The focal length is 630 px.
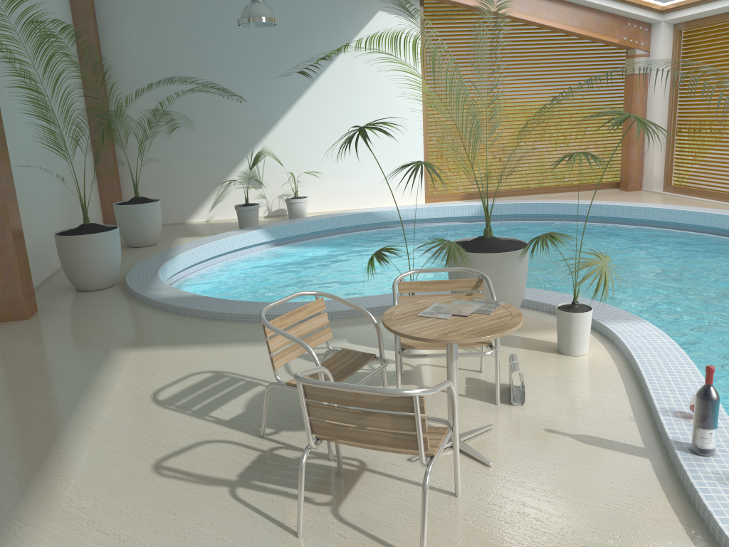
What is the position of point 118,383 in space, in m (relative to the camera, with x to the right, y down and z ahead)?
(-1.71, 0.76, 4.38)

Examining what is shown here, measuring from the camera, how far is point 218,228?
10458 millimetres

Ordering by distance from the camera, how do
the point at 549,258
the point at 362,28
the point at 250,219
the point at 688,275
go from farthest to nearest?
the point at 362,28 > the point at 250,219 > the point at 549,258 > the point at 688,275

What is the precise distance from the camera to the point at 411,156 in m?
11.7

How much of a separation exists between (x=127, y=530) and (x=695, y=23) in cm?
1176

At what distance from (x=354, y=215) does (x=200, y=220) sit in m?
2.78

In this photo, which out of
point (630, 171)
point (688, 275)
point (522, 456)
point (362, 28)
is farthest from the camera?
point (630, 171)

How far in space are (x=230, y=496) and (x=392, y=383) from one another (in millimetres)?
1454

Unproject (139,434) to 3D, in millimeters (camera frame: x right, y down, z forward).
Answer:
(-1303, 928, 3651)

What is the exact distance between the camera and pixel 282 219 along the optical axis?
1107 cm

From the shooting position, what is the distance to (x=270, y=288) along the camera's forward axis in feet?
25.0

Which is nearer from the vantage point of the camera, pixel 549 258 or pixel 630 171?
pixel 549 258

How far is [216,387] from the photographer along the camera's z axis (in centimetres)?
424

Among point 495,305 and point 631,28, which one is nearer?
point 495,305

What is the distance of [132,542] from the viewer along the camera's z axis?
271 centimetres

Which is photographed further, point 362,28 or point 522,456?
point 362,28

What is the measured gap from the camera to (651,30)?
11.6 metres

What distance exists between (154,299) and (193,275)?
7.62ft

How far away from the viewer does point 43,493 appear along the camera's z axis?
3105mm

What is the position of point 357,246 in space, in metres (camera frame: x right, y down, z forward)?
(-0.12, -0.41, 9.76)

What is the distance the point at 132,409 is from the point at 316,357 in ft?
5.00

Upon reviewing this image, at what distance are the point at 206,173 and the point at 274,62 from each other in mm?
2246

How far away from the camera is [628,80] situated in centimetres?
1196
